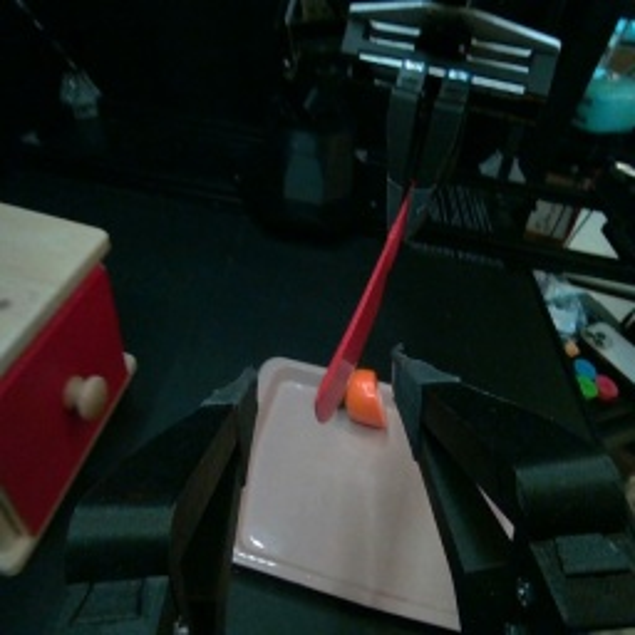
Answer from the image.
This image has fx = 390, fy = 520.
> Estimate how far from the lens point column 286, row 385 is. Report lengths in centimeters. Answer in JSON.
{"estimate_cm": 38.1}
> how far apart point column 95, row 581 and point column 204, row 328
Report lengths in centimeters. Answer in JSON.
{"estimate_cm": 36.2}
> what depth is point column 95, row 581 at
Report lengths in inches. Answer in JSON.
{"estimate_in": 2.7}
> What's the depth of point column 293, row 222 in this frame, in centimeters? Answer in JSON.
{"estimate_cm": 54.1}
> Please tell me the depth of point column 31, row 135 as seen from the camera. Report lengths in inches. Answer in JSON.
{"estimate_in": 23.7}
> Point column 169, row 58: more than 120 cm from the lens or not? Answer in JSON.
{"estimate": false}
